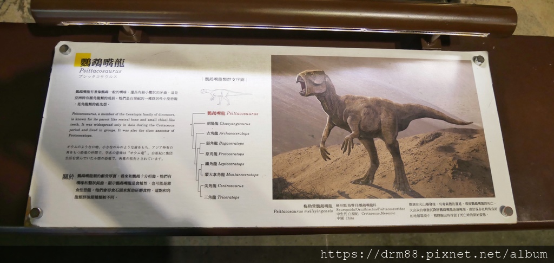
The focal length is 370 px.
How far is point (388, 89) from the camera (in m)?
0.514
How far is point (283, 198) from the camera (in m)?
0.458
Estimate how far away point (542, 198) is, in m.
0.482
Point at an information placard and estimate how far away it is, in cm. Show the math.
Pixel: (269, 138)
Edge pixels: (43, 135), (501, 141)
Size in pixels = sqrt((501 - 43)^2 + (141 - 135)^2) = 458 px
True size ≈ 59.0 cm
Distance from the camera = focal length * true size / size in pixels = 370 * 59.0 / 458 = 47.7 cm
